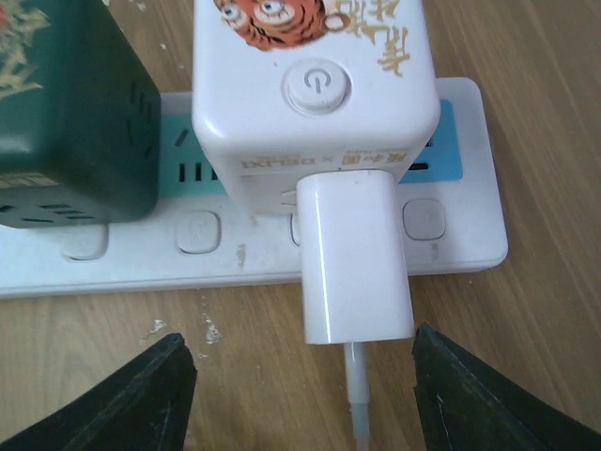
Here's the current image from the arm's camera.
(1) After rotating the image 180 degrees, does the dark green block seen at column 80, row 99 appear to the left of the white charger?
Solution: no
(2) Reading the scene left to right like a line of text, which comes first, the white charger or the dark green block seen at column 80, row 99?
Solution: the dark green block
